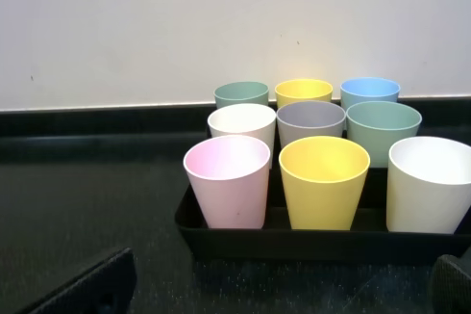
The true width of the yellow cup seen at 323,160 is 6.2 centimetres.
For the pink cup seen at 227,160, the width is 6.3 centimetres.
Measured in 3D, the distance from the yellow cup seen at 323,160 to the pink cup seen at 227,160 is 8.8 centimetres.
